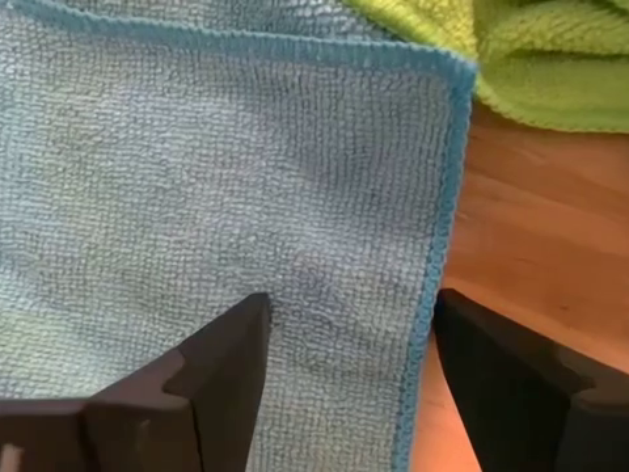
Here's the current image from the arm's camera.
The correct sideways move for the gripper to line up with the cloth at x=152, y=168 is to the left.
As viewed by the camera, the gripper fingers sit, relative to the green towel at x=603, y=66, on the left.
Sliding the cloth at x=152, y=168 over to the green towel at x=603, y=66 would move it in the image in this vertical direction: up.
